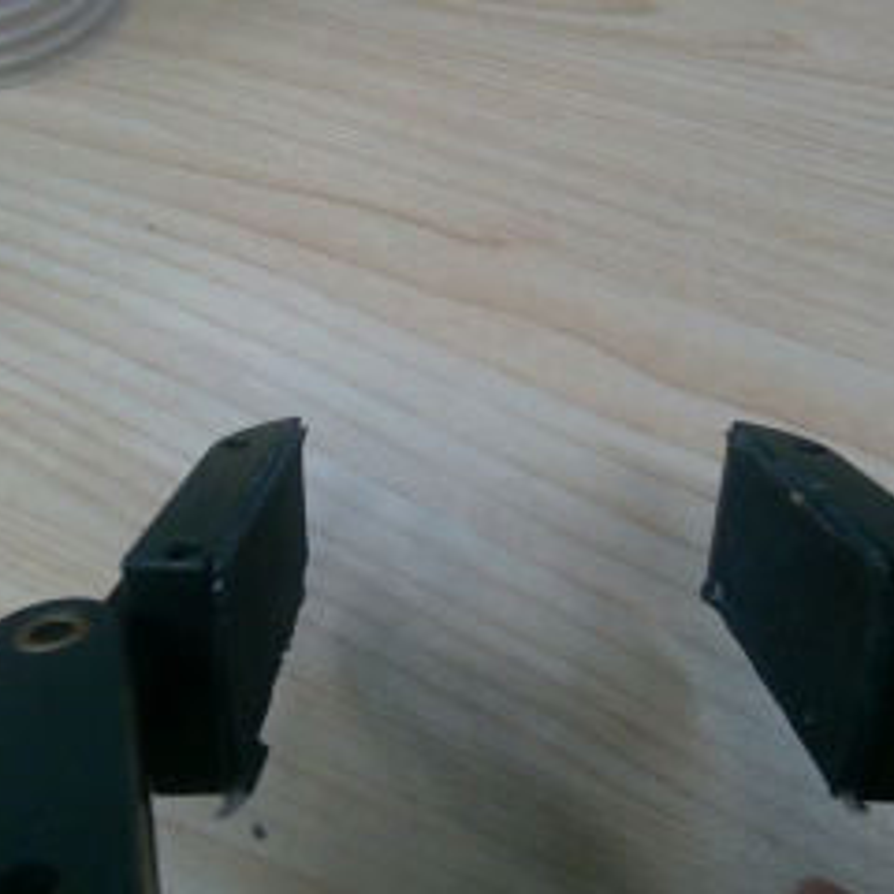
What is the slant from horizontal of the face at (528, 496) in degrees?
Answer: 0 degrees.
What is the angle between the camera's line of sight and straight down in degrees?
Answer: 32 degrees.
